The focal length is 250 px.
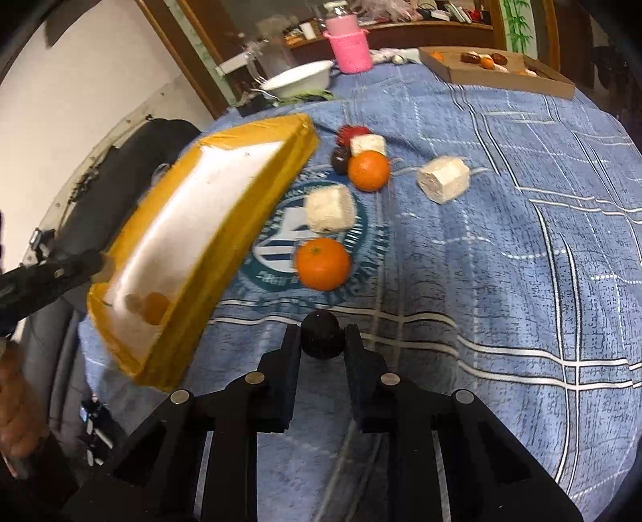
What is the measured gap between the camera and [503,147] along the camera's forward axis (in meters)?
0.178

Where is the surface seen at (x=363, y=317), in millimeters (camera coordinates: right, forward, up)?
(27, 144, -30)

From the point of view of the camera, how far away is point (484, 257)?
0.131 meters

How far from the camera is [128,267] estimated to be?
0.935 ft

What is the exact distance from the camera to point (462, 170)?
152mm

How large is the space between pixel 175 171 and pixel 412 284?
1.237 feet

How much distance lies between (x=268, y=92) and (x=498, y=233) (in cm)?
43.2

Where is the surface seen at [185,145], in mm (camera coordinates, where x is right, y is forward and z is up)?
(-674, 1011, 622)

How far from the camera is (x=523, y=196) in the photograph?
0.422 feet

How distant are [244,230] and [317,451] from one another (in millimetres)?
171

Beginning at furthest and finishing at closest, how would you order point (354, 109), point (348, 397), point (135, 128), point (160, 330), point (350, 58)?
point (135, 128) > point (350, 58) > point (354, 109) > point (160, 330) > point (348, 397)

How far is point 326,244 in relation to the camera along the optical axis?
0.152 meters

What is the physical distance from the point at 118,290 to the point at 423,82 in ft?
1.859

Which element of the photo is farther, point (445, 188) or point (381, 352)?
point (445, 188)

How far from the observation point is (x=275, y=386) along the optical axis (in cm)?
7.2

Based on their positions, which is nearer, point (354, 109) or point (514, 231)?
point (514, 231)

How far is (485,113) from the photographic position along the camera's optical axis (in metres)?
0.213

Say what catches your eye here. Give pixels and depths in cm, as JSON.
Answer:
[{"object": "orange", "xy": [323, 264], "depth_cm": 14.8}, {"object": "blue-clothed desk", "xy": [502, 261], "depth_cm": 12.5}, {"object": "dark round fruit", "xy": [322, 333], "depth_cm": 11.2}]
